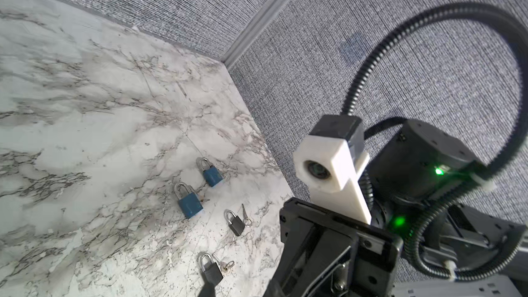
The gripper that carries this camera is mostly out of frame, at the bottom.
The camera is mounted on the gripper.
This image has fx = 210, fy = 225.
how far left-right is the smaller blue padlock at pixel (213,177) relative to the hand -> Probably 50 millimeters left.
What is the projected distance from the fingertips to the smaller blue padlock at pixel (213,177) along the approach direction? -> The smaller blue padlock at pixel (213,177): 327 millimeters.
What's the sideways correction so the jaws line up with the black padlock at pixel (235,224)? -> I'd say 3 millimeters left.
Project the fingertip-to-black padlock at pixel (235,224) vector onto the approach axis: how long is it? -> That'd be 280 millimeters.
